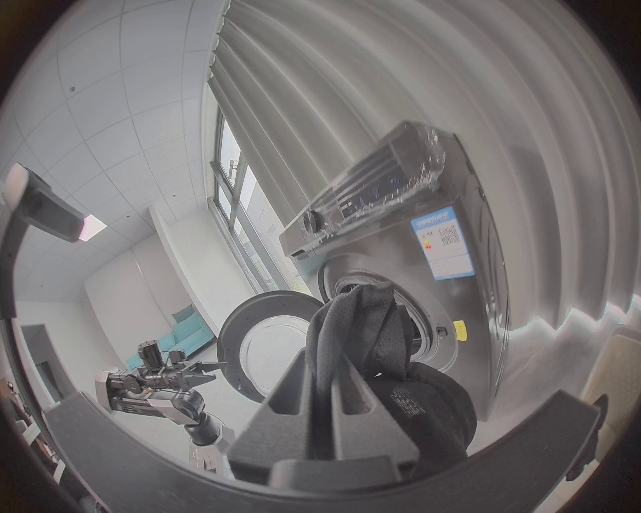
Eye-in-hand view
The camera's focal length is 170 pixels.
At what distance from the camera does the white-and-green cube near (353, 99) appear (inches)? I don't see any white-and-green cube in this image.
Report the depth value at the door near (267, 340). Give it in inches. 20.5 in.
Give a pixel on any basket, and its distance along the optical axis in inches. No basket in view, so I can't say.
